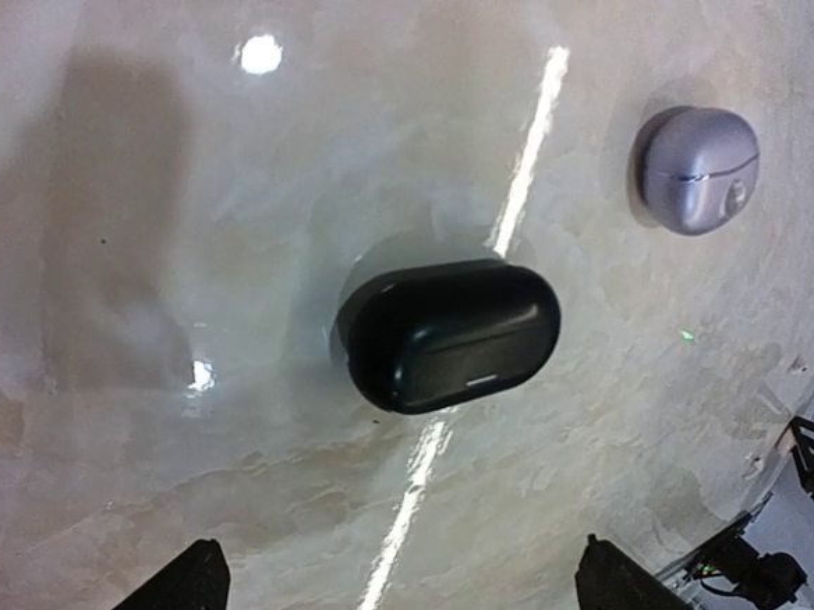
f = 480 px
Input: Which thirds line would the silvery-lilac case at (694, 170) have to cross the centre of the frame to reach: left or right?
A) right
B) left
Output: B)
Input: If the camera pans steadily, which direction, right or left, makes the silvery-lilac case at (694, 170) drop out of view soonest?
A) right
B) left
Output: B)
